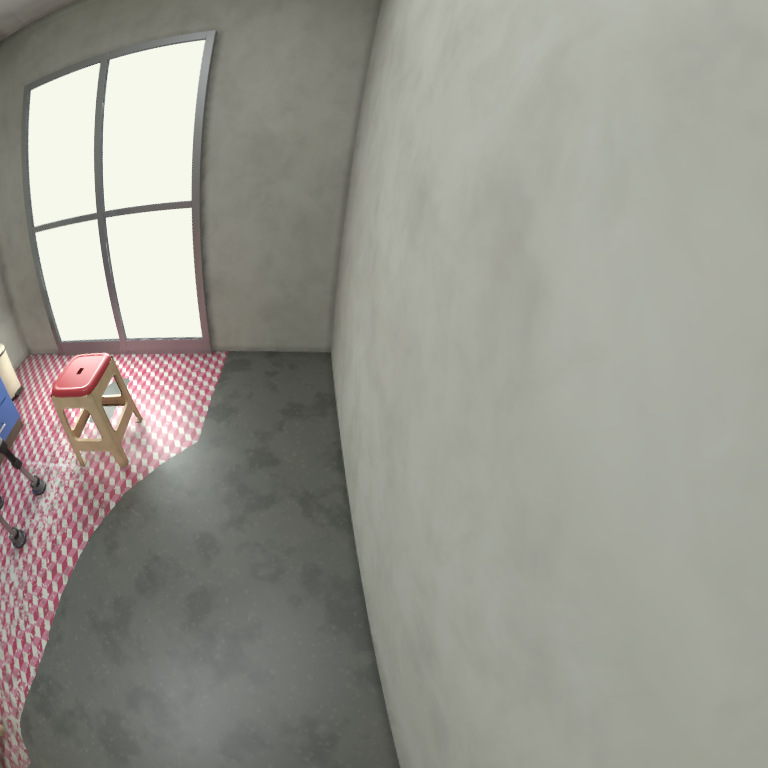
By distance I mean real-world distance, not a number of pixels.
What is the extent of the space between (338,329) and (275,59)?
1619 mm

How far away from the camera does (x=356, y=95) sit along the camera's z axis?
1.336m

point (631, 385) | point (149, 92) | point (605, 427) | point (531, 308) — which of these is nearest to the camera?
point (631, 385)

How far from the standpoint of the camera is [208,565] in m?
1.054

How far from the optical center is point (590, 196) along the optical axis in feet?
0.641

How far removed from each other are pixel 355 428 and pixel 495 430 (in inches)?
37.16

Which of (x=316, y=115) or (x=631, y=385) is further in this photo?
(x=316, y=115)

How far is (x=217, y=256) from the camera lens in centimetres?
176.0

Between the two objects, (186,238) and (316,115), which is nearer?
(316,115)

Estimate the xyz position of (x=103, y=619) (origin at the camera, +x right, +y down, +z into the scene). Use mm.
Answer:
(-1052, 883, 723)

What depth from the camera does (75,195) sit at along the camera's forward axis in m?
1.212

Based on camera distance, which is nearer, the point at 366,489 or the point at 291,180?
the point at 366,489

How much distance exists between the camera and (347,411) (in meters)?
1.471

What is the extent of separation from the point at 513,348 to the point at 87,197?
2.415m

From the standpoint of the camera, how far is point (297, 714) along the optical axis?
27.02 inches

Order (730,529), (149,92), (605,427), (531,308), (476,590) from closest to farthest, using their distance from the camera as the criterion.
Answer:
1. (730,529)
2. (605,427)
3. (531,308)
4. (476,590)
5. (149,92)

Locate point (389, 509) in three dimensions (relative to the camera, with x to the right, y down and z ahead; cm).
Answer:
(1.3, 29.7, 76.2)

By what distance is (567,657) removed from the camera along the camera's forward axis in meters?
0.188

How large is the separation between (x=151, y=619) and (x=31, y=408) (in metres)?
1.713

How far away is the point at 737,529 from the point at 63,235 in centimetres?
278.1

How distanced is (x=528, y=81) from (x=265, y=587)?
1.475 meters

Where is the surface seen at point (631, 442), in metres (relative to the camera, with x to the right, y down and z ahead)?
(0.160, 0.038, 0.175)

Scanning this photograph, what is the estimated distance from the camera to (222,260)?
1783mm
